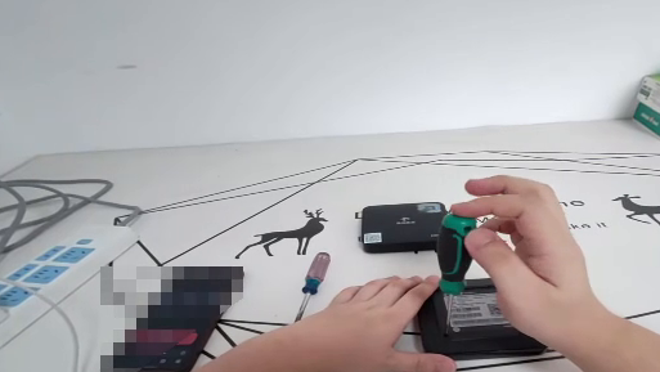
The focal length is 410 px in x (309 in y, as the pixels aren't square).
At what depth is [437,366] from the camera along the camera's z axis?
0.28 metres

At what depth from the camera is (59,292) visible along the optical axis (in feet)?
1.51

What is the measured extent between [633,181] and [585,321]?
48.1 centimetres

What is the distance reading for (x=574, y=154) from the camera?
636 mm

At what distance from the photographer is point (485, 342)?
0.29m

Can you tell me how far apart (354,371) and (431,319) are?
93 mm

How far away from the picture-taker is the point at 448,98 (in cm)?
113.7

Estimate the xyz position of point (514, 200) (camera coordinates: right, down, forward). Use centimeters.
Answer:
(10.3, 0.9, 22.0)

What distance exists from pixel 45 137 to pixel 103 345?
709mm

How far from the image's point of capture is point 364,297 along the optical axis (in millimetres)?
346

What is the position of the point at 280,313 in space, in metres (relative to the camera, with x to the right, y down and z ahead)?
(-0.049, 0.163, 0.385)

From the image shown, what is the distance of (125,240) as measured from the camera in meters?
0.57

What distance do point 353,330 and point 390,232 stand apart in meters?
0.20

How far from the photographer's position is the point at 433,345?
29.4cm

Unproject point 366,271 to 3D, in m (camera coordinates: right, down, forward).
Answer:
(0.039, 0.121, 0.431)

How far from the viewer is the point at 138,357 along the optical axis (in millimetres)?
350
